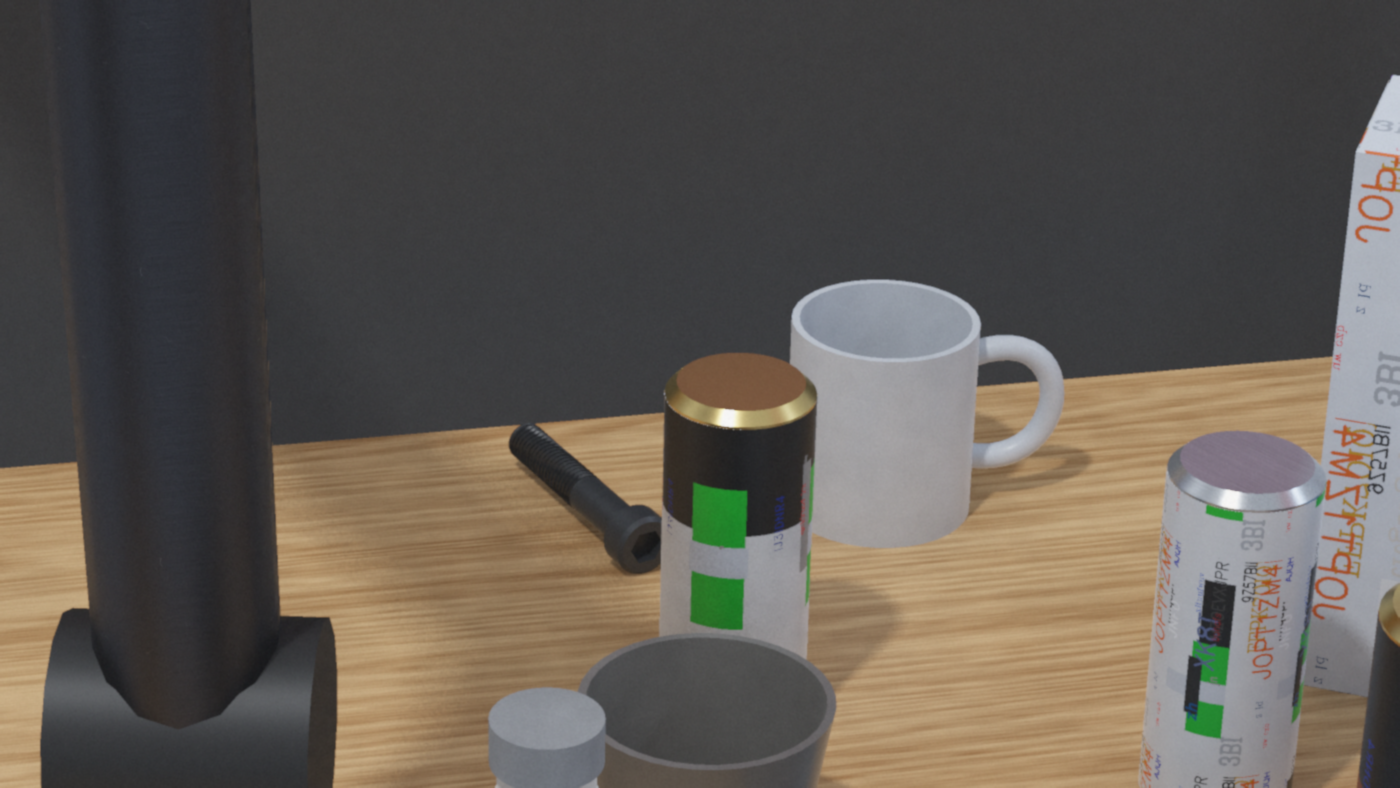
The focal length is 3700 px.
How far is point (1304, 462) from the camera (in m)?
1.237
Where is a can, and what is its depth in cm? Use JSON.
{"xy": [738, 499], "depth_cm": 127.2}
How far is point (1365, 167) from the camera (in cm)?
127.1
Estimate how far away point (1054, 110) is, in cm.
168.4
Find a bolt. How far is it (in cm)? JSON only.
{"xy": [592, 500], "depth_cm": 144.5}
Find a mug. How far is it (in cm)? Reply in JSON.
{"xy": [904, 408], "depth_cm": 142.5}
